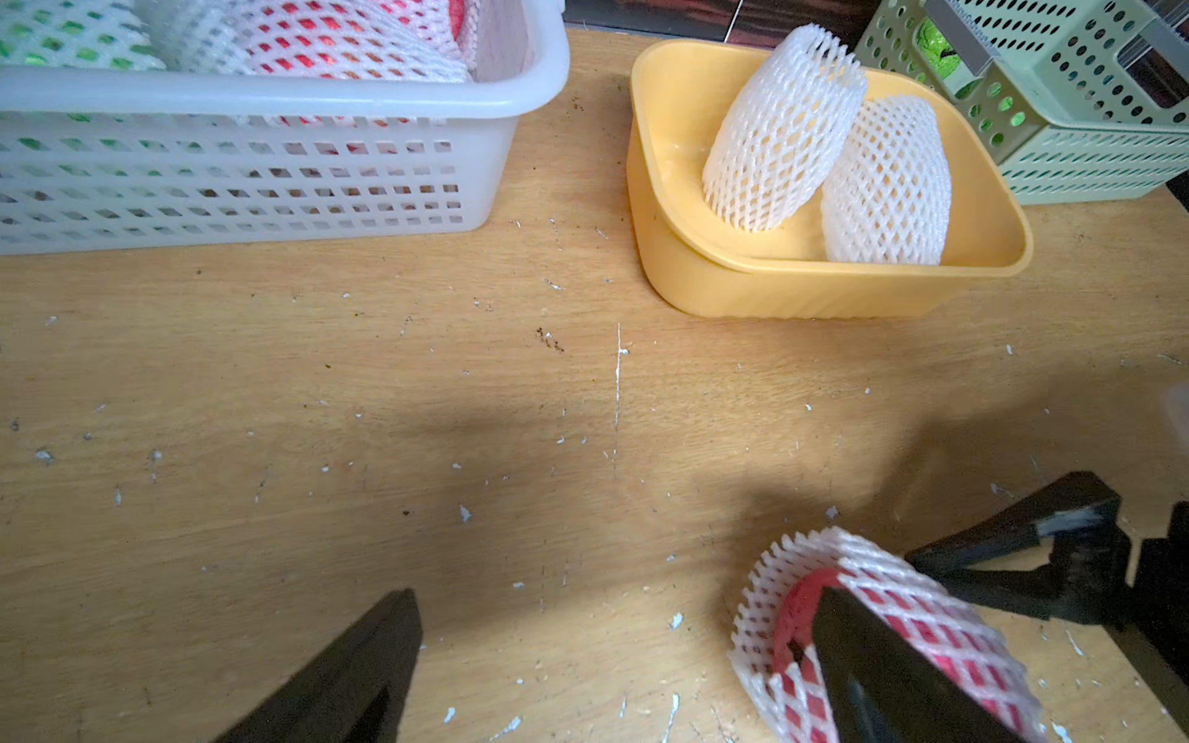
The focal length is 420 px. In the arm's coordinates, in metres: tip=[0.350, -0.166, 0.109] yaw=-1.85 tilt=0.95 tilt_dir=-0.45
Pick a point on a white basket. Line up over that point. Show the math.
White basket: at (138, 158)
Where the gripper would land: (557, 606)
Error right in the picture ≈ -0.165 m
Error up in the picture ≈ 0.135 m
Picture right, in the arm's axes = (cos(yaw), sin(yaw)) = (cos(-1.85), sin(-1.85)) = (-0.276, -0.961)
Picture up, in the arm's axes = (-sin(yaw), cos(yaw)) = (0.961, -0.276)
Move = error right · picture right + error up · picture up = -0.165 · (-0.276, -0.961) + 0.135 · (0.961, -0.276) = (0.175, 0.121) m
Goal = tip + move = (0.350, -0.166) + (0.175, 0.121) = (0.525, -0.045) m
Distance to move = √(0.175² + 0.121²) = 0.213 m
Lined up before the move (within 0.02 m)? 0.213 ≥ 0.02, so no
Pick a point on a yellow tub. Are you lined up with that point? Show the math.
Yellow tub: at (724, 272)
Where the gripper would land: (557, 606)
Error right in the picture ≈ 0.068 m
Error up in the picture ≈ 0.135 m
Picture right, in the arm's axes = (cos(yaw), sin(yaw)) = (cos(-1.85), sin(-1.85)) = (-0.276, -0.961)
Picture up, in the arm's axes = (-sin(yaw), cos(yaw)) = (0.961, -0.276)
Move = error right · picture right + error up · picture up = 0.068 · (-0.276, -0.961) + 0.135 · (0.961, -0.276) = (0.111, -0.103) m
Goal = tip + move = (0.350, -0.166) + (0.111, -0.103) = (0.461, -0.269) m
Distance to move = √(0.111² + (-0.103)²) = 0.151 m
Lined up (within 0.02 m)? 0.151 ≥ 0.02, so no
